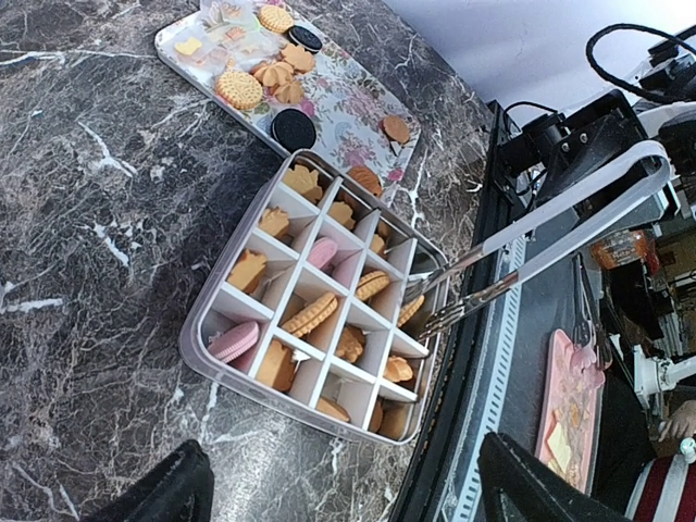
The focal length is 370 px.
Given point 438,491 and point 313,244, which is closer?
point 313,244

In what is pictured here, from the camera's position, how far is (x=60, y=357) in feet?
0.619

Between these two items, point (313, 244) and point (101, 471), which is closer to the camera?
point (101, 471)

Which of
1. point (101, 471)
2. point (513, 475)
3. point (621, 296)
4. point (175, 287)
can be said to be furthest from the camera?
point (621, 296)

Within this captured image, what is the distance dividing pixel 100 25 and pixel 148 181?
190mm

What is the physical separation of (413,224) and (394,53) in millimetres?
322

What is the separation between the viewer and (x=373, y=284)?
0.963ft

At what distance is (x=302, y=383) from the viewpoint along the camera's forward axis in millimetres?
251

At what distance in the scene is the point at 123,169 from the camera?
0.249 m

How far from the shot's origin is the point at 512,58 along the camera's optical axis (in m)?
0.650

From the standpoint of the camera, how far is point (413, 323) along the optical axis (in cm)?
31.7

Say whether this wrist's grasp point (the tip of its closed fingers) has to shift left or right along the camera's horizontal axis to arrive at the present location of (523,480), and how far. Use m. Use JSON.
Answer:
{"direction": "right", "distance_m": 0.038}

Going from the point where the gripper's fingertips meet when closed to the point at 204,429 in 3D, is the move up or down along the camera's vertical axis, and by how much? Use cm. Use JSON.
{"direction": "down", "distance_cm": 6.1}

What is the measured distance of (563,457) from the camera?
459mm

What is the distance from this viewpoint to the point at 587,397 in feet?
1.842

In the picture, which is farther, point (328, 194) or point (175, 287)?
point (328, 194)

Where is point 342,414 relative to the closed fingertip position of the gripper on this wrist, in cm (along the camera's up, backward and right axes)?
(-5.7, -16.6, 0.0)

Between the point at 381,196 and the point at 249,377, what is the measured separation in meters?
0.255

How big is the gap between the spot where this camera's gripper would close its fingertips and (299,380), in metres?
0.171

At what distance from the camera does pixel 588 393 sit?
22.45 inches

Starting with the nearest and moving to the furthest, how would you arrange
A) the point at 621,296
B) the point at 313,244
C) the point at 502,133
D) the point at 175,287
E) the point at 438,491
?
1. the point at 175,287
2. the point at 313,244
3. the point at 438,491
4. the point at 502,133
5. the point at 621,296

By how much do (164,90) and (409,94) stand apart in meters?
0.368

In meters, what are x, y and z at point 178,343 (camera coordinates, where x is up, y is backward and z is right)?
(-0.055, -0.235, -0.109)

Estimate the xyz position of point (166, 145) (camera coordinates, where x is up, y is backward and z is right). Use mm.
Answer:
(97, -277, -143)

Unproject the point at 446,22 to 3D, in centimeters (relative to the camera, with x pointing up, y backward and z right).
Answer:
(48.5, -62.6, 21.7)

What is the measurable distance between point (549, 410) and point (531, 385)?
0.190ft

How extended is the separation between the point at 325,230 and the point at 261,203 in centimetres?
5.9
